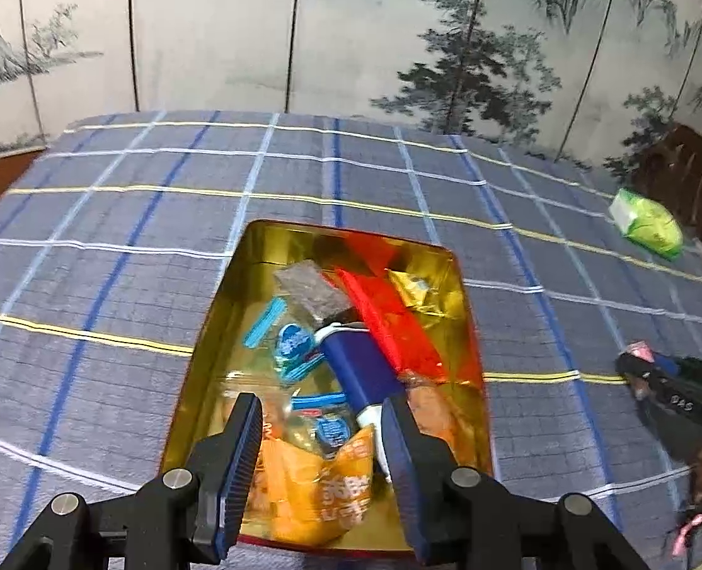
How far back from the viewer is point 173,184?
0.42 meters

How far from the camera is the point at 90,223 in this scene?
35.2cm

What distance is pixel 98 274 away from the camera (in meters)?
0.30

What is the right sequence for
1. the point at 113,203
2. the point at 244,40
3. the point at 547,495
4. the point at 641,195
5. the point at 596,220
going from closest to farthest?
1. the point at 547,495
2. the point at 113,203
3. the point at 596,220
4. the point at 244,40
5. the point at 641,195

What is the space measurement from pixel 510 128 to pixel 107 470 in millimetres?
1358

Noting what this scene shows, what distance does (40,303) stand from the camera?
267 millimetres

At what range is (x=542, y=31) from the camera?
0.91 meters

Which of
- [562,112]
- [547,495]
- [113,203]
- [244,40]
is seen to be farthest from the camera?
[562,112]

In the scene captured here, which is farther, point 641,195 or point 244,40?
point 641,195

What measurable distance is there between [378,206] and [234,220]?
0.17 metres

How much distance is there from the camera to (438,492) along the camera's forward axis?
0.07m

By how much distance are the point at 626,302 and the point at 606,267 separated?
0.07m

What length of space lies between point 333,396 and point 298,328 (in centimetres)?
5.3

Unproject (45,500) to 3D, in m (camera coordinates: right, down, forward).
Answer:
(-0.191, 0.135, 0.159)

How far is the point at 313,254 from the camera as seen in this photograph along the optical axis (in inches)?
12.90

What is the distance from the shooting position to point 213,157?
481mm

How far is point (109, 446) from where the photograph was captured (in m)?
0.20

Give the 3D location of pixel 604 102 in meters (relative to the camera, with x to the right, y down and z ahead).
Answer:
(0.936, -0.677, 1.085)

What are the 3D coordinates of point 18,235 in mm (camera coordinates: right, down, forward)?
(-380, -65, 323)

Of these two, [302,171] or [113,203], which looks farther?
[302,171]

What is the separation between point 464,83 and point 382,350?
1.07 meters

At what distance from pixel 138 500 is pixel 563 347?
367mm

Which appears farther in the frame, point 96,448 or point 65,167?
point 65,167
